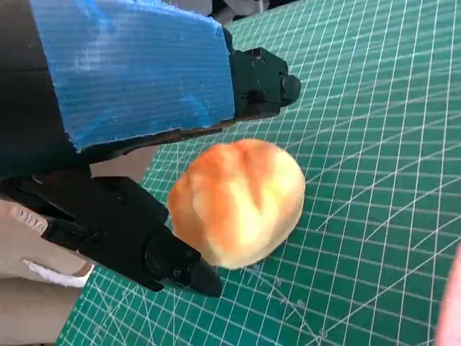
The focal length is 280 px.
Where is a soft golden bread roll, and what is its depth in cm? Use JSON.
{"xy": [235, 201], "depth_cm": 13.2}
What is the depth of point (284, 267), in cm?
15.1
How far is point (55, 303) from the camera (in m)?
0.602
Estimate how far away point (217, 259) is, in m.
0.140
